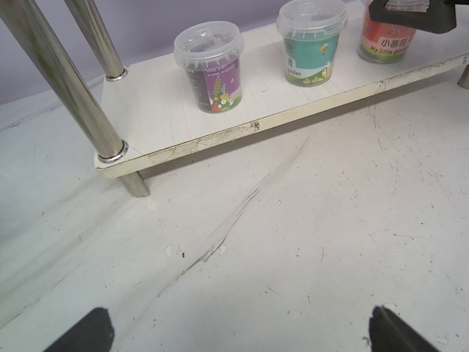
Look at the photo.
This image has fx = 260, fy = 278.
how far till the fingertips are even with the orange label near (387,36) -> 25.1 cm
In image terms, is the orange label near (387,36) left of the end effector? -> No
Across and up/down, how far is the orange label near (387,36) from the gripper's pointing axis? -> 15.4 cm right / 8.3 cm up
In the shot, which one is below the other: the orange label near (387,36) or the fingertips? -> The fingertips
